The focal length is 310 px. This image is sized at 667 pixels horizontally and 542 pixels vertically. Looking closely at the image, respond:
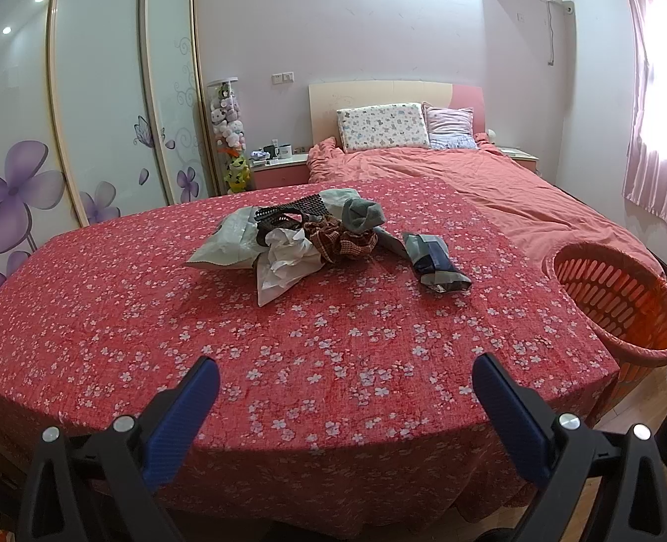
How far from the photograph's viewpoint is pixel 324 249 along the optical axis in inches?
13.33

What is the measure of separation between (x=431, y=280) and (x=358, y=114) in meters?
2.09

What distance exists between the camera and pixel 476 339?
0.25 m

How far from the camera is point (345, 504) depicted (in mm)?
242

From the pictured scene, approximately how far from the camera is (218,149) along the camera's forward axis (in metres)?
2.10

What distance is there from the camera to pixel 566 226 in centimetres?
96.0

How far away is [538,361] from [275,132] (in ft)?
8.05

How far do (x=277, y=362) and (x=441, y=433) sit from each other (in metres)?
0.15

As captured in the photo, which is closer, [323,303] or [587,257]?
[323,303]

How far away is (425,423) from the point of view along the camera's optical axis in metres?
0.19

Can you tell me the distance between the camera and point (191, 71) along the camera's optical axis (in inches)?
70.32

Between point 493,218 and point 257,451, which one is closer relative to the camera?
point 257,451

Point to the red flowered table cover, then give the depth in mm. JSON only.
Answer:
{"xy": [151, 329], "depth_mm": 296}

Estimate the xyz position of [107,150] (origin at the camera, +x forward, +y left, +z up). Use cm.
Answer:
(102.9, 103.4, 54.7)

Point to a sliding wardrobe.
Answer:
(101,101)

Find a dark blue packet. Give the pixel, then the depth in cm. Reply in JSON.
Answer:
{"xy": [434, 262], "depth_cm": 30.5}

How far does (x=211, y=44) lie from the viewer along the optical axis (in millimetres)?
1791

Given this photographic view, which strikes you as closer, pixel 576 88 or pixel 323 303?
pixel 323 303

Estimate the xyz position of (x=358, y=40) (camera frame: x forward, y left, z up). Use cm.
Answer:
(188.9, -16.8, 180.8)

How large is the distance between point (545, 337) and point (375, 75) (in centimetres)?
243.6
